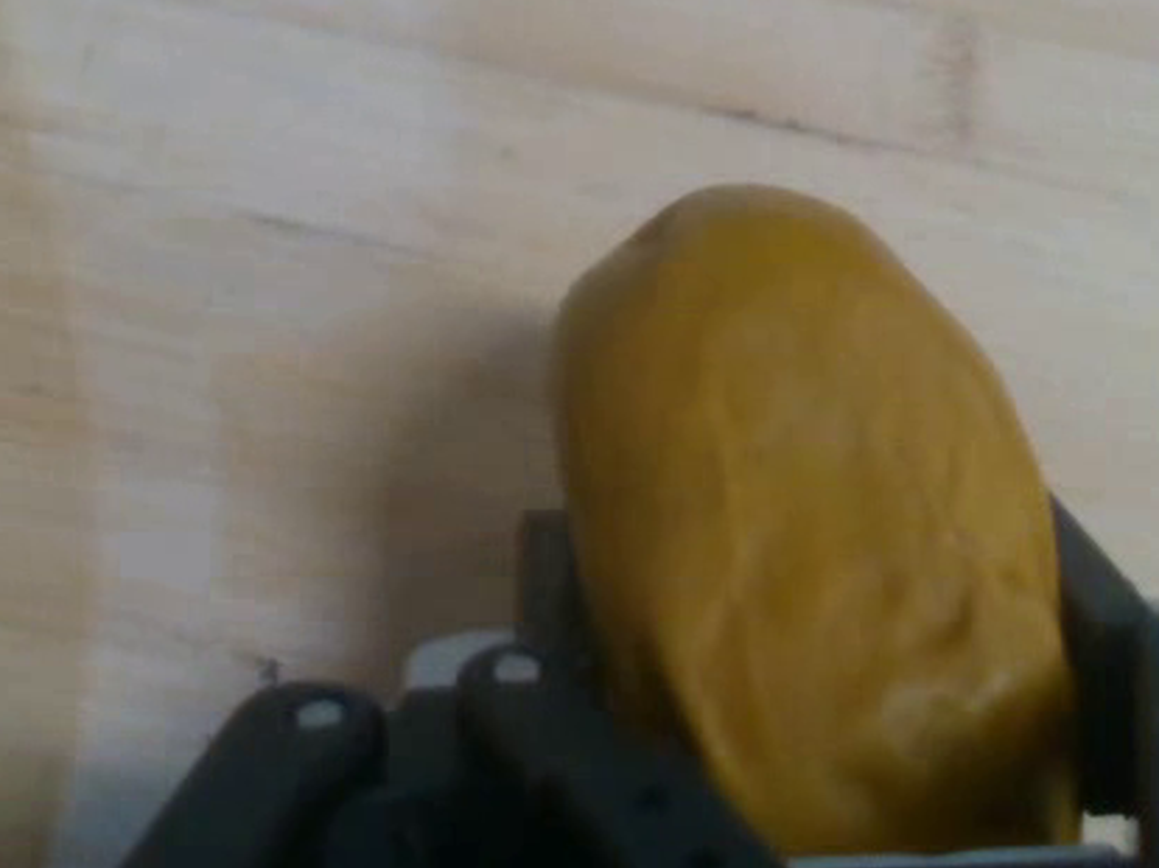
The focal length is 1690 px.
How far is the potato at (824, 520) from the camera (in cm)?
15.6
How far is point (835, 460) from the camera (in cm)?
15.4
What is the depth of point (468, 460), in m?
0.234
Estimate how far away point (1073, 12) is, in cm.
26.5
